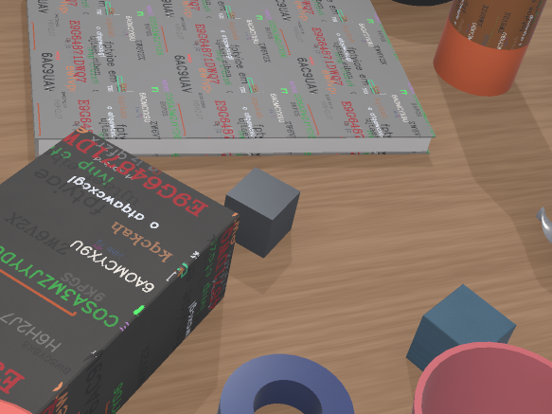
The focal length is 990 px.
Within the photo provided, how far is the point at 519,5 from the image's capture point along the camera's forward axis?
0.641 meters

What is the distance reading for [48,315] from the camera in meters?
0.413

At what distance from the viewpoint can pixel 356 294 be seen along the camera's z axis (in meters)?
0.535

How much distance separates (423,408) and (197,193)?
150mm

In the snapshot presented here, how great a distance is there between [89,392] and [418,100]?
32.5 cm

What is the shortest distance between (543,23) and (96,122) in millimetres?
389

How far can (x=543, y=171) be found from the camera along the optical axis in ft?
2.105

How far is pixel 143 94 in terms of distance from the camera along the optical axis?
0.605 m

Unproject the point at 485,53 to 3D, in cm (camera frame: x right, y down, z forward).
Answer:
(14.2, -10.4, 66.8)

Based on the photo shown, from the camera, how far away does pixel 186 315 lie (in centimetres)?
47.8

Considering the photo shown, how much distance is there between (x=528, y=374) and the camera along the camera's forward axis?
1.394 feet

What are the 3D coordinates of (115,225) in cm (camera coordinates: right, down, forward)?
(-7.3, 0.9, 45.6)

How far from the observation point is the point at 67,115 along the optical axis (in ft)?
1.900

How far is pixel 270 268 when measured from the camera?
21.20 inches

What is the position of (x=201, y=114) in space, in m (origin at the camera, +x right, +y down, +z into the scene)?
(-0.045, -0.056, 0.601)
